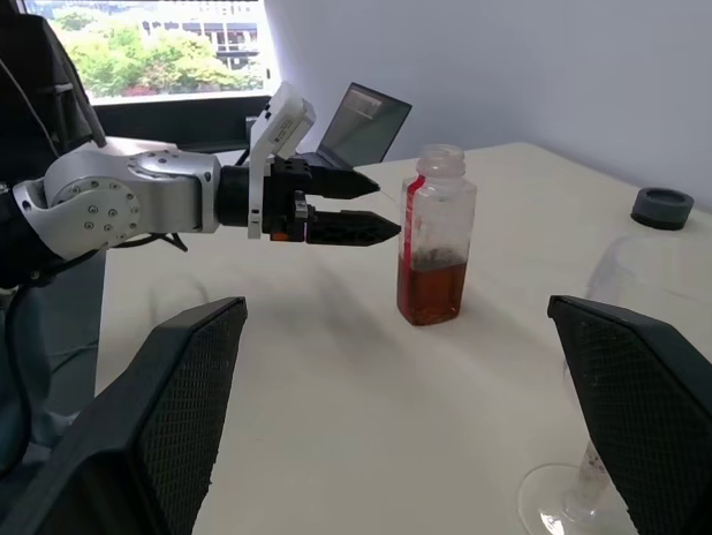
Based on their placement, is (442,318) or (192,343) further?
(442,318)

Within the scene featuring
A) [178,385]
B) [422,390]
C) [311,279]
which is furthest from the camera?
[311,279]

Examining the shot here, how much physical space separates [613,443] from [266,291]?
0.394 m

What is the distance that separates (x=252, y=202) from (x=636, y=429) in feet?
0.945

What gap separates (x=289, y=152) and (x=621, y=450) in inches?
10.90

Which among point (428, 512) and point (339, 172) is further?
point (339, 172)

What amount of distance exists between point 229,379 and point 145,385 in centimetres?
2.8

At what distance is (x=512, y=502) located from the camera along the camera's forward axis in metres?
0.265

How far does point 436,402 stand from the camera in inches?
12.94

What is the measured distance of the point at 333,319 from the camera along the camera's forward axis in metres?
0.410

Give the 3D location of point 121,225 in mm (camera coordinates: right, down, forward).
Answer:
(-157, -28, 301)

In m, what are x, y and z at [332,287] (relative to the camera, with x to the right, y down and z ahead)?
(-0.024, 0.020, 0.453)

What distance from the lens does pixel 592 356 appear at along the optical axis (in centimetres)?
8.7

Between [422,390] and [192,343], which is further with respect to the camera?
[422,390]

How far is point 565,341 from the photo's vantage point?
9.8 centimetres

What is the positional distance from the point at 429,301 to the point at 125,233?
0.792 ft

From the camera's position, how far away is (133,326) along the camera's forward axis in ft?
1.325

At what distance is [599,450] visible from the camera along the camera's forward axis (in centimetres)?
8.4

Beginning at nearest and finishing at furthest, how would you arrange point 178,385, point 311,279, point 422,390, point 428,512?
point 178,385
point 428,512
point 422,390
point 311,279

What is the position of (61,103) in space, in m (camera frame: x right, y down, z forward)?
(-0.770, -0.430, 1.166)

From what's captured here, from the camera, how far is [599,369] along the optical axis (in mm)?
84

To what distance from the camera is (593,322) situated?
0.283ft
